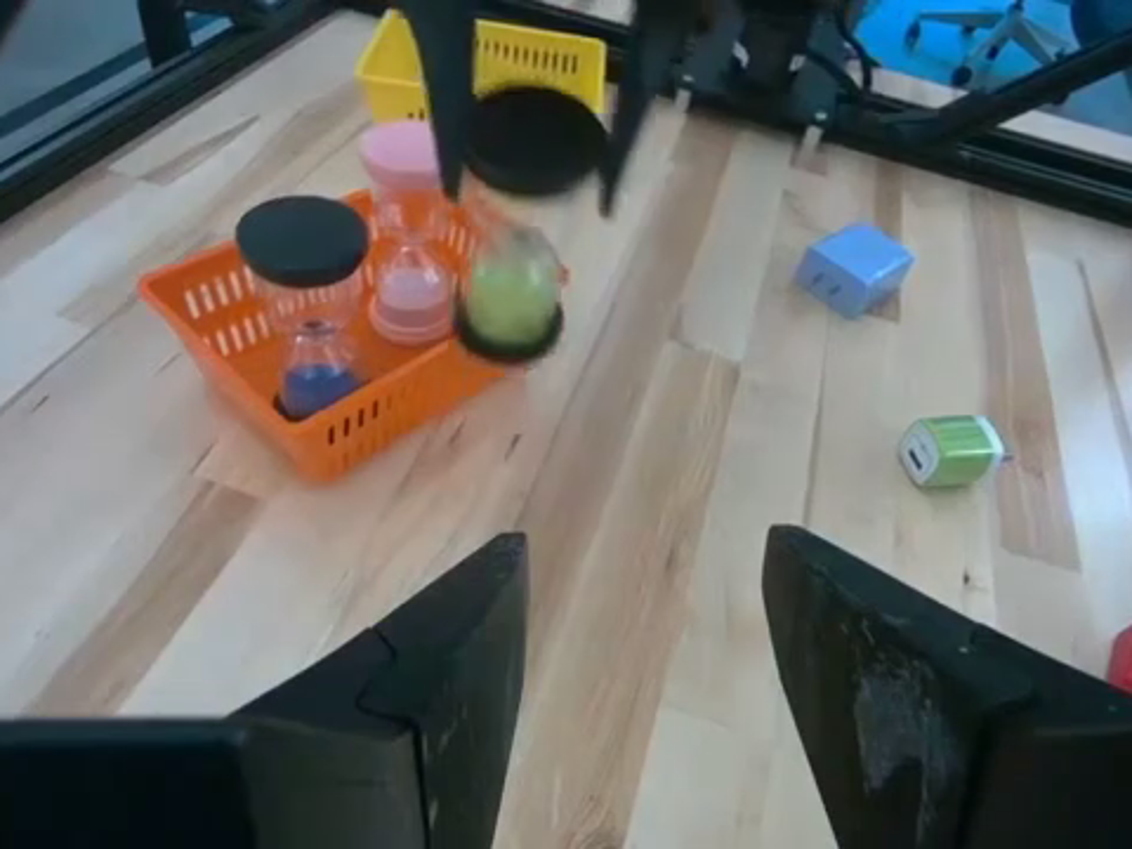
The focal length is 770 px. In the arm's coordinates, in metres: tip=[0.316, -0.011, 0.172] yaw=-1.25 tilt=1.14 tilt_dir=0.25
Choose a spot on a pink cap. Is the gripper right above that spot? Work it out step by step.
Pink cap: pixel (399, 154)
Spot straight below the gripper: below the image
Gap right in the image ≈ -0.080 m
Gap up in the image ≈ 0.250 m
Image right, in the arm's axes = (cos(yaw), sin(yaw)) = (cos(-1.25), sin(-1.25)) = (0.315, -0.949)
Image up, in the arm's axes = (-sin(yaw), cos(yaw)) = (0.949, 0.315)
Move = gap right × image right + gap up × image up = -0.080 × (0.315, -0.949) + 0.250 × (0.949, 0.315) = (0.212, 0.155) m
Target = tip + move = (0.316, -0.011) + (0.212, 0.155) = (0.528, 0.144) m
Distance to move = √(0.212² + 0.155²) = 0.263 m
Lined up (within 0.02 m)? 0.263 ≥ 0.02, so no
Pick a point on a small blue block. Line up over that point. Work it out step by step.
Small blue block: pixel (854, 262)
Spot straight below the gripper: below the image
Gap right in the image ≈ 0.171 m
Gap up in the image ≈ 0.326 m
Image right, in the arm's axes = (cos(yaw), sin(yaw)) = (cos(-1.25), sin(-1.25)) = (0.315, -0.949)
Image up, in the arm's axes = (-sin(yaw), cos(yaw)) = (0.949, 0.315)
Move = gap right × image right + gap up × image up = 0.171 × (0.315, -0.949) + 0.326 × (0.949, 0.315) = (0.363, -0.060) m
Target = tip + move = (0.316, -0.011) + (0.363, -0.060) = (0.679, -0.071) m
Distance to move = √(0.363² + (-0.060)²) = 0.368 m
Lined up to begin with (within 0.02 m)? 0.368 ≥ 0.02, so no
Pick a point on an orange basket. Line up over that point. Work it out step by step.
Orange basket: pixel (199, 293)
Spot straight below the gripper: below the image
Gap right in the image ≈ -0.161 m
Gap up in the image ≈ 0.211 m
Image right, in the arm's axes = (cos(yaw), sin(yaw)) = (cos(-1.25), sin(-1.25)) = (0.315, -0.949)
Image up, in the arm's axes = (-sin(yaw), cos(yaw)) = (0.949, 0.315)
Move = gap right × image right + gap up × image up = -0.161 × (0.315, -0.949) + 0.211 × (0.949, 0.315) = (0.150, 0.219) m
Target = tip + move = (0.316, -0.011) + (0.150, 0.219) = (0.466, 0.208) m
Distance to move = √(0.150² + 0.219²) = 0.265 m
Lined up to begin with (within 0.02 m)? 0.265 ≥ 0.02, so no
